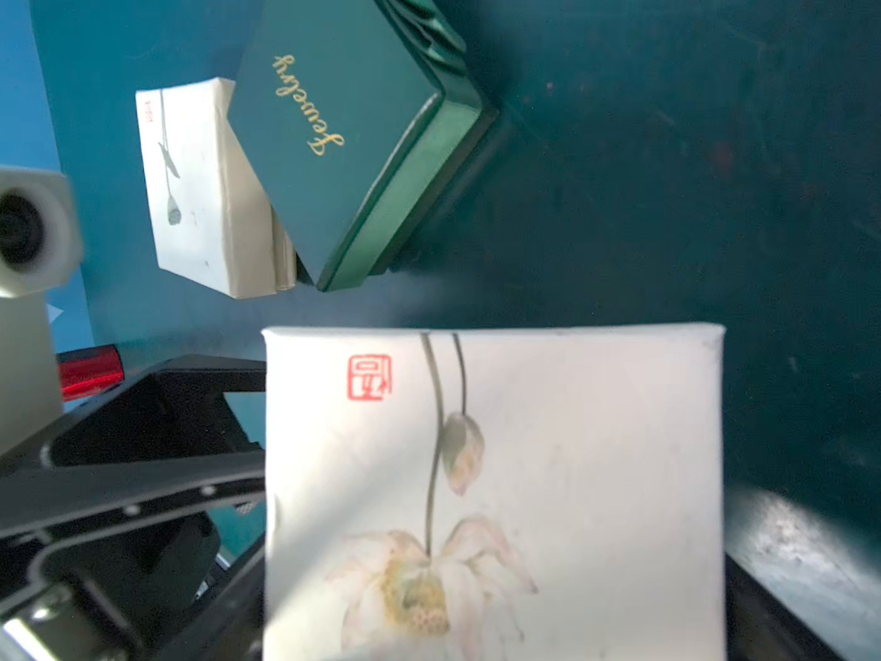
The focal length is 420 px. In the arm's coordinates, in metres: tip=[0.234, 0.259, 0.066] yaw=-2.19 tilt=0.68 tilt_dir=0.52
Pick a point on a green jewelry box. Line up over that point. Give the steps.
Green jewelry box: at (359, 115)
Going straight down, the gripper lands at: (504, 592)
Offset right in the image ~ -0.069 m
Offset up in the image ~ 0.108 m
Image right, in the arm's axes = (cos(yaw), sin(yaw)) = (cos(-2.19), sin(-2.19)) = (-0.580, -0.814)
Image up, in the arm's axes = (-sin(yaw), cos(yaw)) = (0.814, -0.580)
Move = offset right * image right + offset up * image up = -0.069 * (-0.580, -0.814) + 0.108 * (0.814, -0.580) = (0.128, -0.006) m
New position = tip + move = (0.234, 0.259) + (0.128, -0.006) = (0.362, 0.253) m
Length of the move = sqrt(0.128**2 + (-0.006)**2) = 0.128 m
Lined up before the move (within 0.02 m)? 0.128 >= 0.02, so no
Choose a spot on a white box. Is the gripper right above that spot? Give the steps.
White box: at (216, 228)
Going straight down, the gripper lands at: (504, 592)
Offset right in the image ~ -0.168 m
Offset up in the image ~ 0.079 m
Image right, in the arm's axes = (cos(yaw), sin(yaw)) = (cos(-2.19), sin(-2.19)) = (-0.580, -0.814)
Image up, in the arm's axes = (-sin(yaw), cos(yaw)) = (0.814, -0.580)
Move = offset right * image right + offset up * image up = -0.168 * (-0.580, -0.814) + 0.079 * (0.814, -0.580) = (0.162, 0.091) m
New position = tip + move = (0.234, 0.259) + (0.162, 0.091) = (0.396, 0.350) m
Length of the move = sqrt(0.162**2 + 0.091**2) = 0.186 m
Lined up (within 0.02 m)? 0.186 >= 0.02, so no
